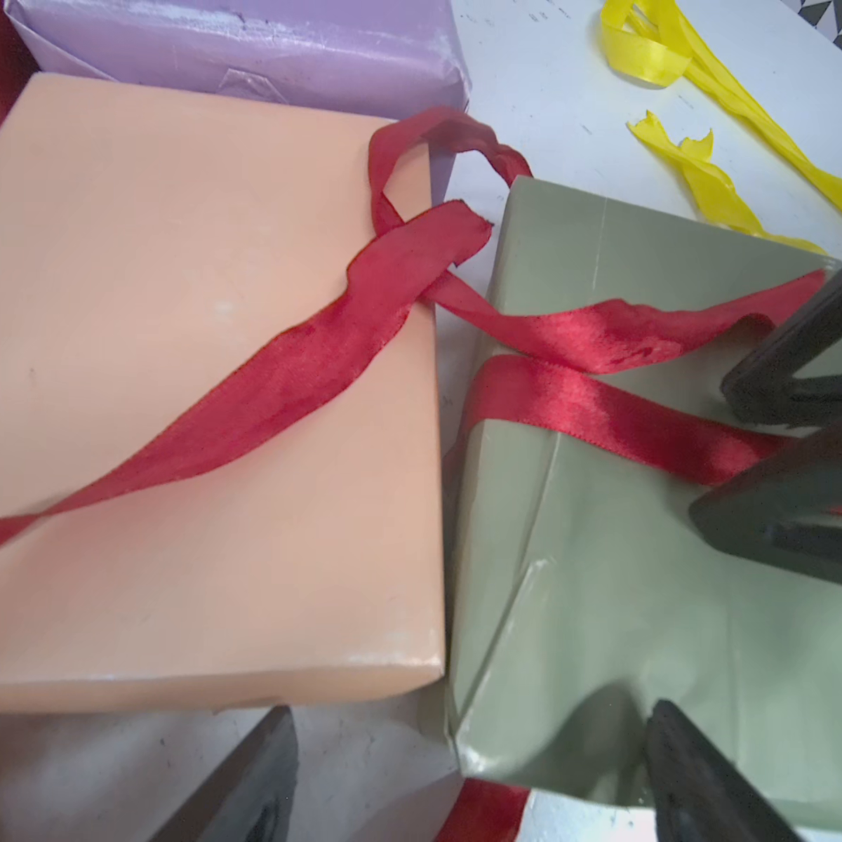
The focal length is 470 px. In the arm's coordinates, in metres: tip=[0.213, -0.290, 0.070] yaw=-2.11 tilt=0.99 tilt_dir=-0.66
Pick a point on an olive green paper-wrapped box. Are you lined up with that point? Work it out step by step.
Olive green paper-wrapped box: at (604, 615)
Spot straight below the gripper: (431, 708)
Error right in the image ~ 0.039 m
Error up in the image ~ 0.018 m
Image right, in the arm's axes = (cos(yaw), sin(yaw)) = (cos(-2.11), sin(-2.11)) = (-0.513, -0.858)
Image up, in the arm's axes = (-sin(yaw), cos(yaw)) = (0.858, -0.513)
Move = error right * image right + error up * image up = 0.039 * (-0.513, -0.858) + 0.018 * (0.858, -0.513) = (-0.005, -0.043) m
Goal = tip + move = (0.213, -0.290) + (-0.005, -0.043) = (0.208, -0.333) m
Distance to move = sqrt((-0.005)**2 + (-0.043)**2) = 0.043 m
Lined up (within 0.02 m)? 0.043 >= 0.02, so no
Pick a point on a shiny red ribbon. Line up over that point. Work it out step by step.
Shiny red ribbon: at (604, 337)
Spot straight below the gripper: (431, 708)
Error right in the image ~ 0.046 m
Error up in the image ~ 0.085 m
Image right, in the arm's axes = (cos(yaw), sin(yaw)) = (cos(-2.11), sin(-2.11)) = (-0.513, -0.858)
Image up, in the arm's axes = (-sin(yaw), cos(yaw)) = (0.858, -0.513)
Move = error right * image right + error up * image up = 0.046 * (-0.513, -0.858) + 0.085 * (0.858, -0.513) = (0.049, -0.083) m
Goal = tip + move = (0.213, -0.290) + (0.049, -0.083) = (0.262, -0.373) m
Distance to move = sqrt(0.049**2 + (-0.083)**2) = 0.096 m
Lined up already (within 0.02 m)? 0.096 >= 0.02, so no
